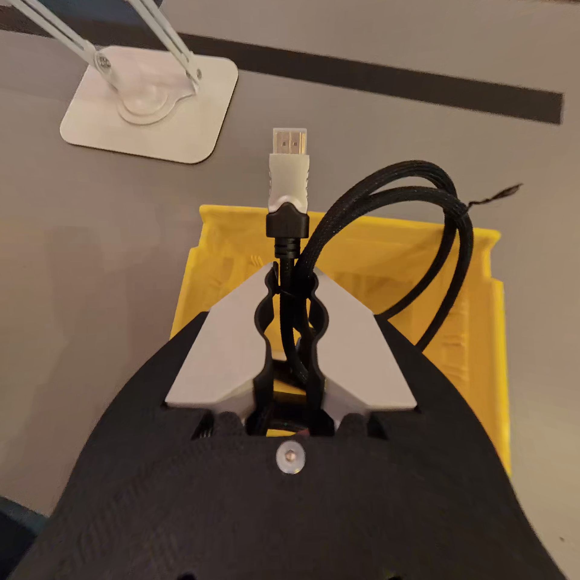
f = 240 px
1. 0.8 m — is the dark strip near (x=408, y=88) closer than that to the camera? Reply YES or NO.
YES.
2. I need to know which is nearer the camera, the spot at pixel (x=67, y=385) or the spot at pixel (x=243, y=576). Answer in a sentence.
Looking at the spot at pixel (x=67, y=385) and the spot at pixel (x=243, y=576), what sits nearer the lens is the spot at pixel (x=243, y=576).
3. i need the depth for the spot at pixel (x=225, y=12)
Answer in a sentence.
The z-distance from the camera to the spot at pixel (x=225, y=12) is 0.363 m.
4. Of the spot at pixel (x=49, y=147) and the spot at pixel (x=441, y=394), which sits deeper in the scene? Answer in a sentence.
Measured from the camera, the farther of the spot at pixel (x=49, y=147) and the spot at pixel (x=441, y=394) is the spot at pixel (x=49, y=147).
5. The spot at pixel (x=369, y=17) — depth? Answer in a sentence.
In camera coordinates, the spot at pixel (x=369, y=17) has a depth of 0.341 m.
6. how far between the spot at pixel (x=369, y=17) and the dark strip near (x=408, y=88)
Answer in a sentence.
As the crow flies, the spot at pixel (x=369, y=17) to the dark strip near (x=408, y=88) is 0.131 m.
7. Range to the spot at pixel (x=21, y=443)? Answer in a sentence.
The distance from the camera to the spot at pixel (x=21, y=443) comes out to 0.260 m.
